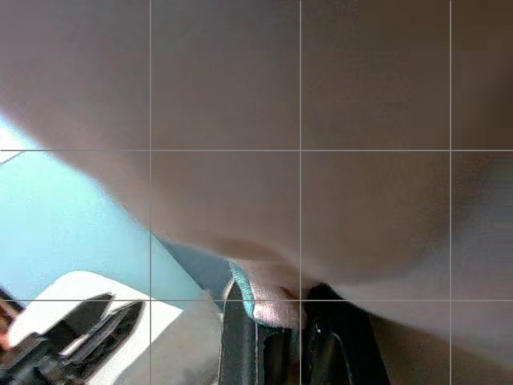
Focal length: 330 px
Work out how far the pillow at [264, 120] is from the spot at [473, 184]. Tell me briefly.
roughly 3.3 centimetres
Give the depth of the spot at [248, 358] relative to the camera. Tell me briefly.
Roughly 6.2 centimetres from the viewpoint.
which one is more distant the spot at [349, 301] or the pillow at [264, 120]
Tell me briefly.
The spot at [349, 301] is the farther one.
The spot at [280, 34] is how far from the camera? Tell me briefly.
About 4.4 centimetres from the camera.
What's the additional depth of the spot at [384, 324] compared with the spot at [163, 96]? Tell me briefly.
2.2 centimetres, approximately.
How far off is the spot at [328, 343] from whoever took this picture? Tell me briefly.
Roughly 6.7 centimetres.
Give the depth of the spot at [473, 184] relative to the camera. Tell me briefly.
Depth: 5.0 centimetres.
